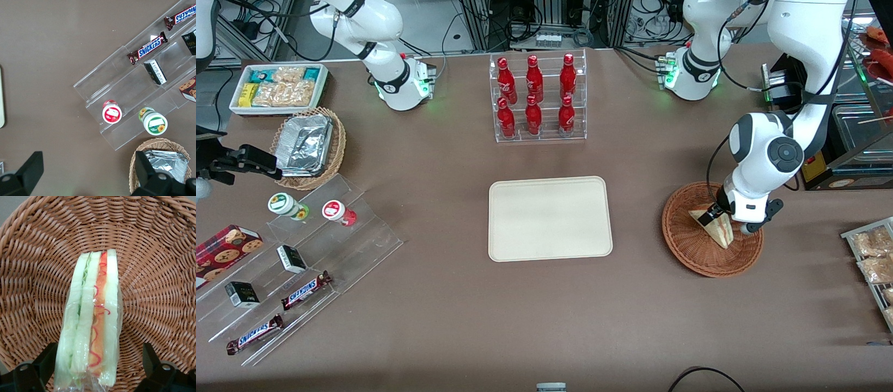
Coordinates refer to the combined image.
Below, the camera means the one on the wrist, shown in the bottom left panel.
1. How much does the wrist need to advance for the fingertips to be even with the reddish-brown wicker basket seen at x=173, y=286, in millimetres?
66 mm
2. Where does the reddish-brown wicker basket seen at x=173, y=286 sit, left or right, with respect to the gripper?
right
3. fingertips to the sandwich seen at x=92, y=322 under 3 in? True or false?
true
